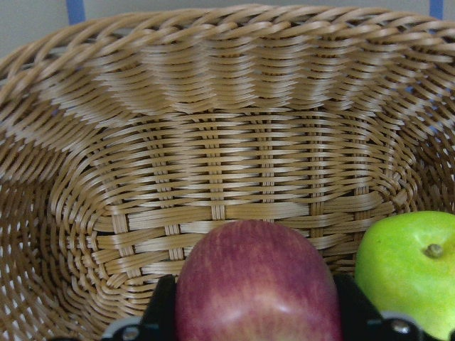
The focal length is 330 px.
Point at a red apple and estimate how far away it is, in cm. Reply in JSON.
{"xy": [254, 282], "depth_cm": 12.8}
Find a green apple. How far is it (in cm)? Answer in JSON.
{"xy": [405, 263], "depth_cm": 17.7}
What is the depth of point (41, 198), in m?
0.196
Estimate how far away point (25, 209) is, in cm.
18.8
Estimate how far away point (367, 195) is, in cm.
22.3
